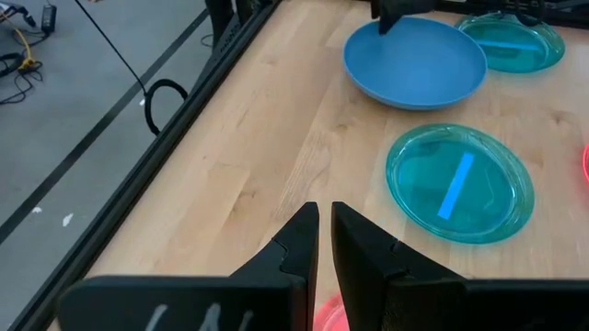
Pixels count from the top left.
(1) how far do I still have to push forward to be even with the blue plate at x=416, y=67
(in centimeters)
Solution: 37.8 centimeters.
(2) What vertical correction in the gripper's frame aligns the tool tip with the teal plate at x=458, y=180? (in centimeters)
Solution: 7.5 centimeters down.
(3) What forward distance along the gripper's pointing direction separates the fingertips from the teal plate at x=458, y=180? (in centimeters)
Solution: 22.3 centimeters.
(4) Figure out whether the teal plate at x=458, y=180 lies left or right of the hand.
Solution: Right.
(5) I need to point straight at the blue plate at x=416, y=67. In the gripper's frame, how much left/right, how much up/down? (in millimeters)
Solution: 169 millimeters right, 46 millimeters up.
